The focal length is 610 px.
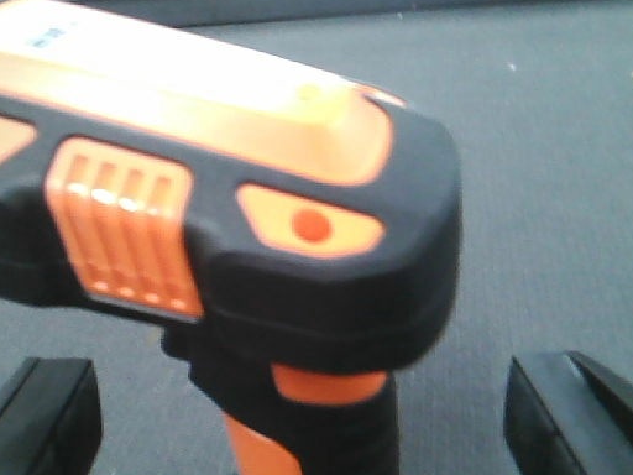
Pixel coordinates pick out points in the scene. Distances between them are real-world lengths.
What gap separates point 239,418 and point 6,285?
1.89 inches

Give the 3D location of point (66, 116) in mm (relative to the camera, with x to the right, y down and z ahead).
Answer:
(-37, -18, 90)

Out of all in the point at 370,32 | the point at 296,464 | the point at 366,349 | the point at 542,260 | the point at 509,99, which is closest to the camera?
the point at 366,349

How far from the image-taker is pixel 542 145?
41.0 centimetres

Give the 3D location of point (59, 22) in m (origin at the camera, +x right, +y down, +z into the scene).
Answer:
(-0.040, -0.034, 0.096)

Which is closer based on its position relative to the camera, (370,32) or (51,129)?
(51,129)

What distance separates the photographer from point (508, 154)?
15.96 inches

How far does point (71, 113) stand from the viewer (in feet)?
0.292

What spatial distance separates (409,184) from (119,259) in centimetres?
4.6

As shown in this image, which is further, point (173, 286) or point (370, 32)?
point (370, 32)

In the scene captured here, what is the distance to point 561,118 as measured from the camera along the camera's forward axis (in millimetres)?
437

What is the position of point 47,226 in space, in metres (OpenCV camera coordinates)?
(-0.040, -0.002, 0.090)

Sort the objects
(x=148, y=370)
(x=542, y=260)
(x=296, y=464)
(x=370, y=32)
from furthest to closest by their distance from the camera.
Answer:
(x=370, y=32) > (x=542, y=260) > (x=148, y=370) > (x=296, y=464)

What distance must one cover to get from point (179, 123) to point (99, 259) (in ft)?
0.081

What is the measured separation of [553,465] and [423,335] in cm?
2.6

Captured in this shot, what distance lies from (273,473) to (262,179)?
0.061m

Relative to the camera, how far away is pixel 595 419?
0.302ft

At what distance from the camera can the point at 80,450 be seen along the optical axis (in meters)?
0.099

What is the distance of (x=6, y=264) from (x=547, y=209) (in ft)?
1.033

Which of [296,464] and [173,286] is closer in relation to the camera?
[173,286]

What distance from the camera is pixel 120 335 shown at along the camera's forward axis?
0.298m

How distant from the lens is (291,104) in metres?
0.096

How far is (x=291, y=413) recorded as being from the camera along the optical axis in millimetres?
109
